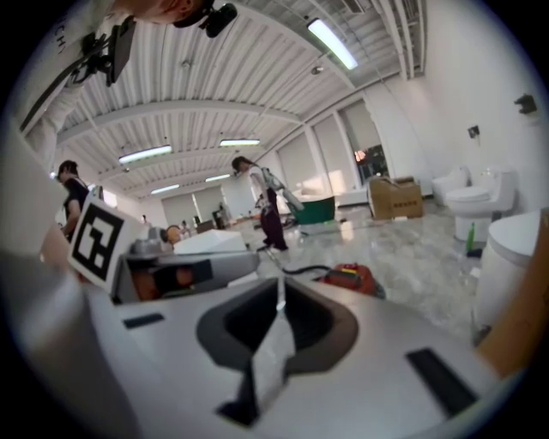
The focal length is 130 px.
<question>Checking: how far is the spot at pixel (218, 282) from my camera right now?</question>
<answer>around 0.11 m</answer>
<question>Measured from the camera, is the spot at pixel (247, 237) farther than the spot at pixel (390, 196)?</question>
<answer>yes</answer>
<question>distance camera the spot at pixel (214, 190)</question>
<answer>around 6.29 m</answer>
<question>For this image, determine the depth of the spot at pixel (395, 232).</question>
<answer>around 1.29 m</answer>
